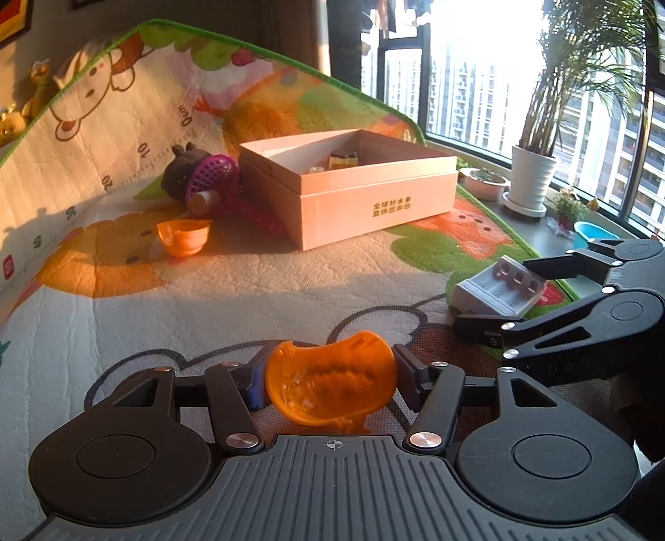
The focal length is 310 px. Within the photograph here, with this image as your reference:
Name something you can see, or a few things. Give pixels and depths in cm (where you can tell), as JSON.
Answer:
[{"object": "open pink box", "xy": [374, 204], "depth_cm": 27.9}, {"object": "blue bowl", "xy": [588, 235]}, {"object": "orange toy cup", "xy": [328, 383], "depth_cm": 11.4}, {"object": "purple basket", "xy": [204, 179], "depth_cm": 33.5}]

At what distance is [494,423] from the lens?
61 mm

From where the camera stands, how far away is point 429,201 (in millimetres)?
316

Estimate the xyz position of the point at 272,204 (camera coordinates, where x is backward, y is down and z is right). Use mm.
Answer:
(-297, -68, -59)

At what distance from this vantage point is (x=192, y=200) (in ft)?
1.027

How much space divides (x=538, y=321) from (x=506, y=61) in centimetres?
258.2

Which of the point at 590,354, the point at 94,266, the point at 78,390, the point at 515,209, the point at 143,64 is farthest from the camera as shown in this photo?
the point at 515,209

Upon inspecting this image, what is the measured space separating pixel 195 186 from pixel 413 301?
28.3 cm

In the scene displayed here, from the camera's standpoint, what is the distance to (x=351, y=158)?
0.392 meters

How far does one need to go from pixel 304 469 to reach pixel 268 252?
229mm

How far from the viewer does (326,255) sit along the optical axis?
263mm

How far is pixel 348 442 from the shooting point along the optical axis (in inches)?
2.38

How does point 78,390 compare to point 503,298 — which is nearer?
point 78,390

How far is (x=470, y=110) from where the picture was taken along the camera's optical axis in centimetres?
217.1

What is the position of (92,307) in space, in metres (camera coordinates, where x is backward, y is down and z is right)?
(-0.198, 0.028, -0.198)

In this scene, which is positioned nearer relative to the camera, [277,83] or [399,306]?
[399,306]

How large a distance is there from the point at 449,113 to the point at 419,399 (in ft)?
9.438

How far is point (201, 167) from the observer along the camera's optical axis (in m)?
0.334
